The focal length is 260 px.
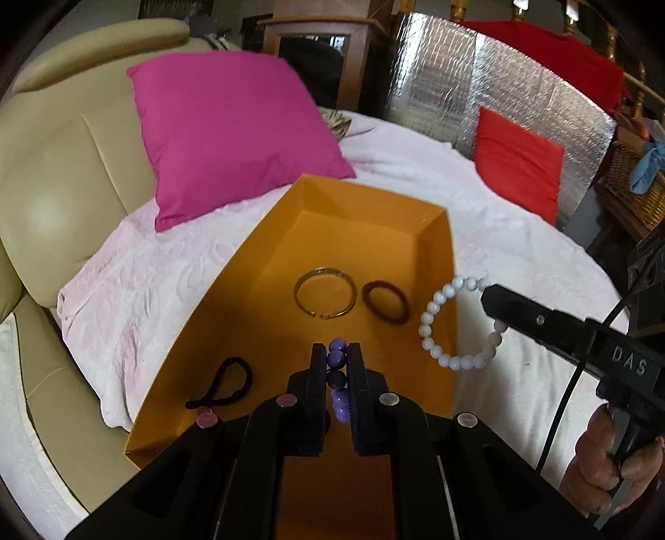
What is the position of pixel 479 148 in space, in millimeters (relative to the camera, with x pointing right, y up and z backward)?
(540, 500, -722)

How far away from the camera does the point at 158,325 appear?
0.733 ft

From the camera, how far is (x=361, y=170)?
557 mm

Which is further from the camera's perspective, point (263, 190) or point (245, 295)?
point (263, 190)

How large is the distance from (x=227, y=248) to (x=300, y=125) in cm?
27.4

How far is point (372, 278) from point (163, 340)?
0.236 m

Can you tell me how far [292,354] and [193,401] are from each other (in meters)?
0.098

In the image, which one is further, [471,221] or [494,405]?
[471,221]

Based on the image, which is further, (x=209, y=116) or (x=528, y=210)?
(x=528, y=210)

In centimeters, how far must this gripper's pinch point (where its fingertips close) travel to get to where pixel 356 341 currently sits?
10.5

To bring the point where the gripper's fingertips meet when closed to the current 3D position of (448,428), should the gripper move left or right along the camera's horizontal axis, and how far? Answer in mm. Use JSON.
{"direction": "right", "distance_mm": 37}

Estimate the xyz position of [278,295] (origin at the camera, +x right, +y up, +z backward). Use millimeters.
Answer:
(-55, -11, -260)

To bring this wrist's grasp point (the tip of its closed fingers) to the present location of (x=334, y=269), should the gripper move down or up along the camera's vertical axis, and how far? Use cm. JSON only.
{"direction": "up", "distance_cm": 5.2}

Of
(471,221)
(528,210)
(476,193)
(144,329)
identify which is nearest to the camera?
(144,329)

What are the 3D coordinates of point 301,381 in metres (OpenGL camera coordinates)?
(-0.012, -0.037, -0.092)

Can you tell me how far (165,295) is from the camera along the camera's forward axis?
0.246 metres

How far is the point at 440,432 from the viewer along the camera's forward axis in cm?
6.4

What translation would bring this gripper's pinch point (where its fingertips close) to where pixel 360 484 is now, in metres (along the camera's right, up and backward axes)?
(0.023, -0.118, -0.020)

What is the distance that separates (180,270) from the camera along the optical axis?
0.889 feet

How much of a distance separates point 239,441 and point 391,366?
17.6 centimetres

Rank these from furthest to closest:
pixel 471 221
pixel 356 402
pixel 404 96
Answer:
pixel 404 96 → pixel 471 221 → pixel 356 402

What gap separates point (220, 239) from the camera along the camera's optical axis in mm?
313

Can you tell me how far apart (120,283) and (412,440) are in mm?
357

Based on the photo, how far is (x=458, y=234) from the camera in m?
0.396

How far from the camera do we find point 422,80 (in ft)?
2.386

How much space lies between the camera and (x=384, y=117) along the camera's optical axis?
90.8 centimetres

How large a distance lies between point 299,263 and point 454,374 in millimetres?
202
